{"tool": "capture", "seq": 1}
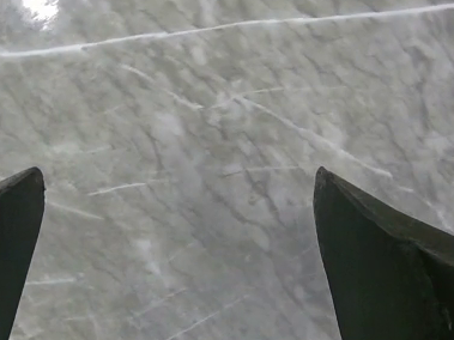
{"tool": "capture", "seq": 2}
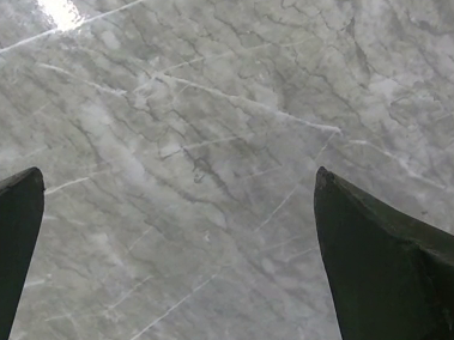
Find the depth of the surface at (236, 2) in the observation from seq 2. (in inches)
8.3 inches or so.
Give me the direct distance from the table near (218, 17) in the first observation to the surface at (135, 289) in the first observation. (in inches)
My estimate is 6.1 inches.
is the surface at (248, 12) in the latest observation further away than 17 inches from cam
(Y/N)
N
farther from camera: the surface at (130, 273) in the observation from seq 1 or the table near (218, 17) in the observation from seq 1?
The surface at (130, 273) in the observation from seq 1 sits farther back.
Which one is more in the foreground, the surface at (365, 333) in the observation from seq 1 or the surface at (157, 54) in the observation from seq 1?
That would be the surface at (365, 333) in the observation from seq 1.
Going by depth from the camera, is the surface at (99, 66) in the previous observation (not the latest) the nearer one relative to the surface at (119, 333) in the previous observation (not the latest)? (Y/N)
Y
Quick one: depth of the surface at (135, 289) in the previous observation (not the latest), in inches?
Its depth is about 10.5 inches.
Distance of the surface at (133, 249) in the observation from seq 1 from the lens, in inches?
Close to 10.2 inches.
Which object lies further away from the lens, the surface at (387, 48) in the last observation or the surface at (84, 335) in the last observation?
Looks like the surface at (84, 335) in the last observation.
